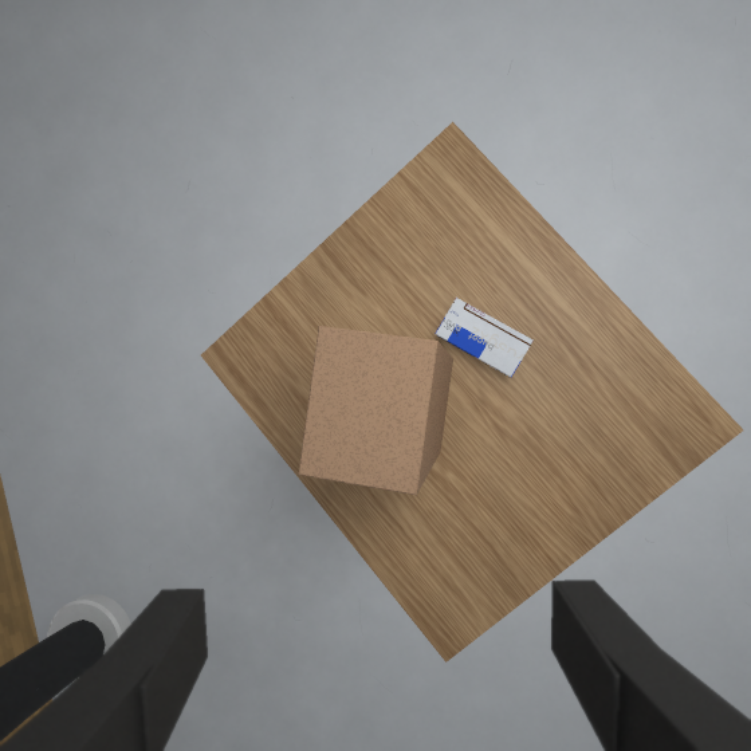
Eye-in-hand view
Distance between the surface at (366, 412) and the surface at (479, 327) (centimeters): 23.6 cm
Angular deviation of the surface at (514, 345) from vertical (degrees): 90°
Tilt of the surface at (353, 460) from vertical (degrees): 90°
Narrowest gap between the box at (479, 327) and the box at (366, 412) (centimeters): 1.2 cm
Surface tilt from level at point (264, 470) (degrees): 0°
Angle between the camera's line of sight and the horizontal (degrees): 80°
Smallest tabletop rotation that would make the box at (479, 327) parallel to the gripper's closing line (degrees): 32°
